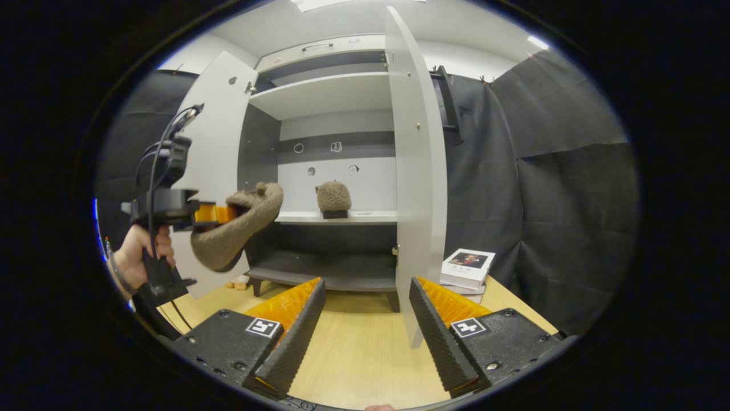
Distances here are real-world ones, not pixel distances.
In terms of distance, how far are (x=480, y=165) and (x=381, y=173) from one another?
59.6cm

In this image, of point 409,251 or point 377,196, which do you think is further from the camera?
point 377,196

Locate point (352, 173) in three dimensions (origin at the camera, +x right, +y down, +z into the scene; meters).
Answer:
(-0.051, -0.157, 0.686)

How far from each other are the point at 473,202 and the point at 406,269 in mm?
794

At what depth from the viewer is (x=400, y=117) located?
0.957 ft

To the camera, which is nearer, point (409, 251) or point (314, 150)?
point (409, 251)

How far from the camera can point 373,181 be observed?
68.1 cm

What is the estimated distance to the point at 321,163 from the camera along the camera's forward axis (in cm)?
69.3

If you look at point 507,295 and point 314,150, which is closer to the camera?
point 507,295

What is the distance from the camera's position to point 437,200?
15.1cm

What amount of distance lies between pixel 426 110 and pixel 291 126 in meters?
0.735

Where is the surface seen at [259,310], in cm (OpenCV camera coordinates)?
(-6.4, 6.9, 7.9)

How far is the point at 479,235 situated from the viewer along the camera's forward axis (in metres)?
0.881

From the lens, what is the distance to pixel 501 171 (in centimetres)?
80.2

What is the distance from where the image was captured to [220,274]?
341mm

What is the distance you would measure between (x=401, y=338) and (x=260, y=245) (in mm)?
549

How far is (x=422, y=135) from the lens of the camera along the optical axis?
0.165 metres

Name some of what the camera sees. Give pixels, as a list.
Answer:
- wooden floor (353, 354)
